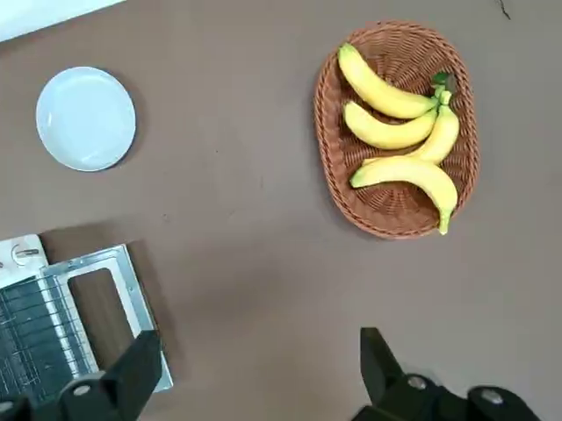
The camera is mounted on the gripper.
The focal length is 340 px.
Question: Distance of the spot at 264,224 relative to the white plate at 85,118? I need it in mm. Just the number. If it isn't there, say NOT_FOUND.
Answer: 384

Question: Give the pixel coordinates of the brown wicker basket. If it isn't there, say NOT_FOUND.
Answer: 394,205

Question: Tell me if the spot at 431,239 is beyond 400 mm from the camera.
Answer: yes

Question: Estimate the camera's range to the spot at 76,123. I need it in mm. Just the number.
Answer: 623

